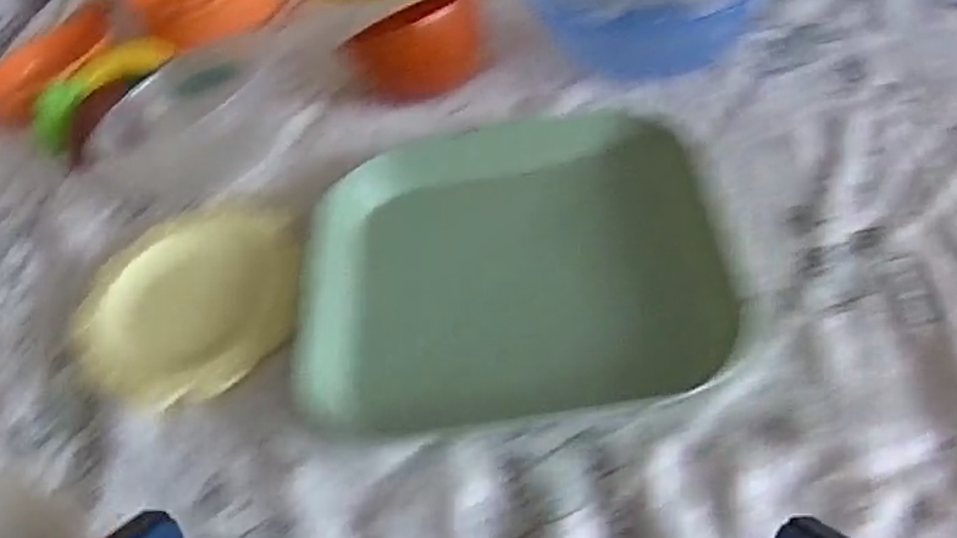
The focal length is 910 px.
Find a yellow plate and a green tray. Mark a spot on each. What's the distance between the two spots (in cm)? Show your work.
Yellow plate: at (193, 305), depth ≈ 33.7 cm
Green tray: at (518, 266), depth ≈ 31.8 cm
Difference across the image ≈ 12.3 cm
Depth difference = 33.7 - 31.8 = 1.9 cm
Straight-line distance = sqrt(difference across the image^2 + depth difference^2) = sqrt(12.3^2 + 1.9^2) = 12.4 cm
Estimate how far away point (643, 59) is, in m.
0.358
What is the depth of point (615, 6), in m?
0.418
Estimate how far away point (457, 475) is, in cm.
26.4
